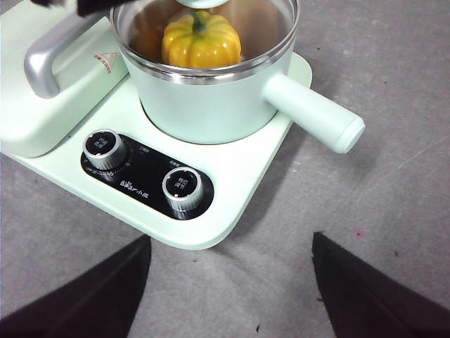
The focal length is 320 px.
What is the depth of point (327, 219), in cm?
32.4
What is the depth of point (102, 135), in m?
0.29
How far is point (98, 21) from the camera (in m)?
0.31
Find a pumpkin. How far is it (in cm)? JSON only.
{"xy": [200, 36], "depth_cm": 30.9}
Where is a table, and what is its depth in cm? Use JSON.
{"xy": [394, 212], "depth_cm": 32.7}
